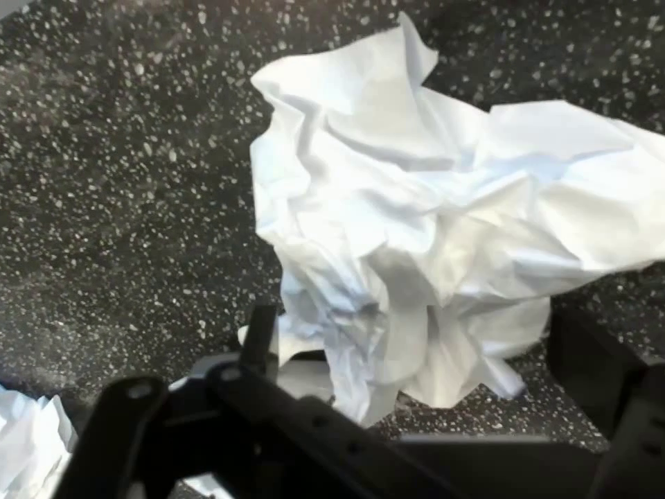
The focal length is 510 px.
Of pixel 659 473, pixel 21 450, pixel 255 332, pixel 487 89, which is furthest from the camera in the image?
pixel 21 450

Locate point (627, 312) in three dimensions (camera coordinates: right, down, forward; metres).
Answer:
(0.106, 0.023, 0.185)

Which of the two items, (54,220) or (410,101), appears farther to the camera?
(54,220)

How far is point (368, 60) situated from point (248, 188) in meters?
0.066

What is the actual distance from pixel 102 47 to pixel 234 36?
1.93 inches

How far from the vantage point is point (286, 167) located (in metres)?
0.164

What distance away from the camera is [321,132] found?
0.527 feet

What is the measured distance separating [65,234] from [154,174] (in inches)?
2.42

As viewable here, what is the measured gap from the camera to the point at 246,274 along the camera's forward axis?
0.214 meters

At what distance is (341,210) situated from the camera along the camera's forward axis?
161mm

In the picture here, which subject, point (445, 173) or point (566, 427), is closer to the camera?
point (445, 173)

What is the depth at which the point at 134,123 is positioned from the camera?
18.7 cm

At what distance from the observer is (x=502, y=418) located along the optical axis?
0.745 feet

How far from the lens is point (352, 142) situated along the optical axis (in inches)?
6.24

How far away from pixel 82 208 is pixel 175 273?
0.047 m

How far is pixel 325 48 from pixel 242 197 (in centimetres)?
6.4

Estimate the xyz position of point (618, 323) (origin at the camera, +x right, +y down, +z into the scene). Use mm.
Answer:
(104, 27, 188)

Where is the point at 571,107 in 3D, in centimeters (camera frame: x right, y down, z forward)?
(6.8, -4.0, 14.7)

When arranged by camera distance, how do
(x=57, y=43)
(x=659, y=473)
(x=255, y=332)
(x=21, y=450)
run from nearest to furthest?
1. (x=659, y=473)
2. (x=255, y=332)
3. (x=57, y=43)
4. (x=21, y=450)

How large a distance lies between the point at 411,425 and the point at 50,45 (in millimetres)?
217

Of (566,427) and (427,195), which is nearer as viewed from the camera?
(427,195)

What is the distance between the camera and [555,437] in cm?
22.6

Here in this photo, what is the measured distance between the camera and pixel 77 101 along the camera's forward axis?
187 mm
